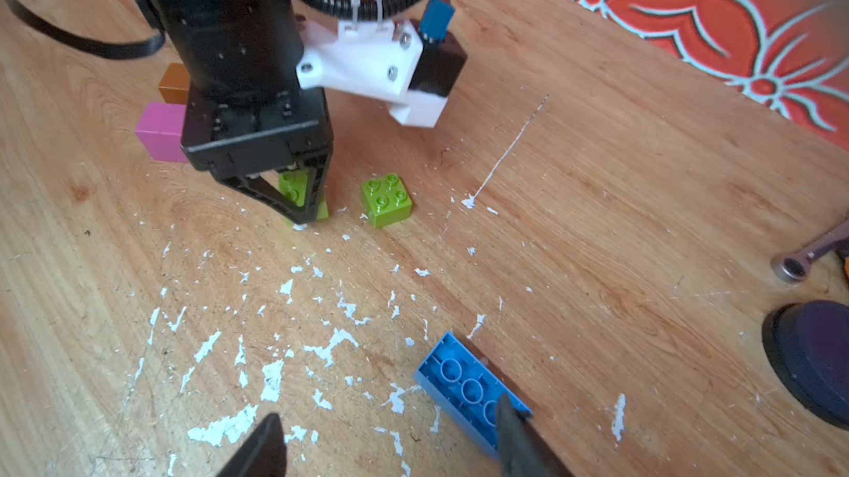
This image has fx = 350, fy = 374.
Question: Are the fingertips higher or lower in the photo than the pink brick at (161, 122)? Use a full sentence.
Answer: In the photo, the fingertips appear lower than the pink brick at (161, 122).

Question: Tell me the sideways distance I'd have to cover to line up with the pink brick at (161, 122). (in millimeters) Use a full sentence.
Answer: The lateral shift required before the jaws line up with the pink brick at (161, 122) is 167 millimeters left.

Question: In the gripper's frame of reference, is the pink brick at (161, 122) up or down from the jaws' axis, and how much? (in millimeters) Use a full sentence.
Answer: According to the wrist camera, the pink brick at (161, 122) sits relative to the claw's center line at 41 millimeters up.

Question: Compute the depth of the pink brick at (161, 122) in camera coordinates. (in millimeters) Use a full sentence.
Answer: The pink brick at (161, 122) appears at a camera distance of 250 millimeters.

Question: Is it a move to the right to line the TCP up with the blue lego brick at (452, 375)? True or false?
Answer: true

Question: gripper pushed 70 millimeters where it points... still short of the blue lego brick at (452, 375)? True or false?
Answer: true

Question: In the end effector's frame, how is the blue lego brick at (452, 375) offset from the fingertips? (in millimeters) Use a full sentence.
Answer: Using the gripper's own axes, the move from the fingertips to the blue lego brick at (452, 375) is 37 millimeters right, 87 millimeters down and 97 millimeters forward.

